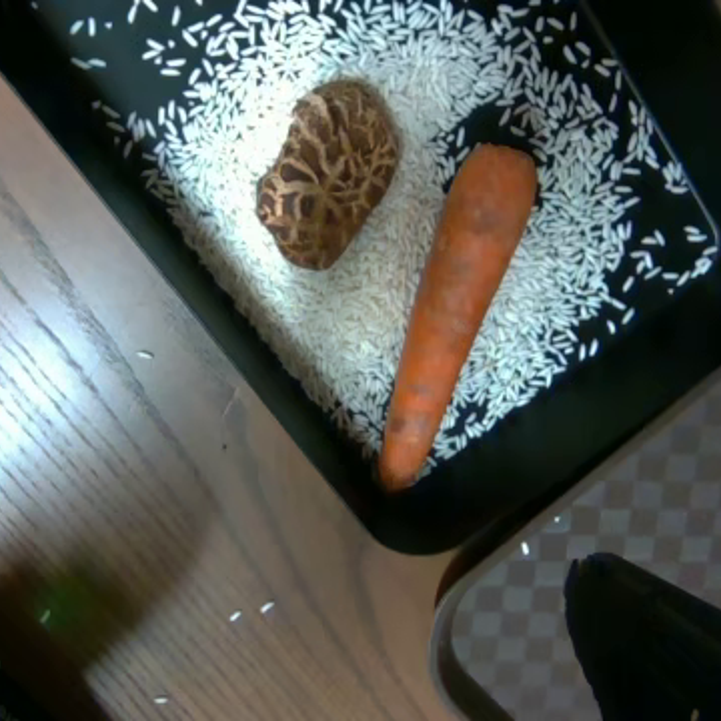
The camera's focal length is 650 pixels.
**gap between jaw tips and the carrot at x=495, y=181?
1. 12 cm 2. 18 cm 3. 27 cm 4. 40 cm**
2

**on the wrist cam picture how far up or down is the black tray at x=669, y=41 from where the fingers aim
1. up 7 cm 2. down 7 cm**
1

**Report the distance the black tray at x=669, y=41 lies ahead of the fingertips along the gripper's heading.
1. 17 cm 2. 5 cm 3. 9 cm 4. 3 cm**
1

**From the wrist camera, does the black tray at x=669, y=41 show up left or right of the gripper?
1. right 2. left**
1

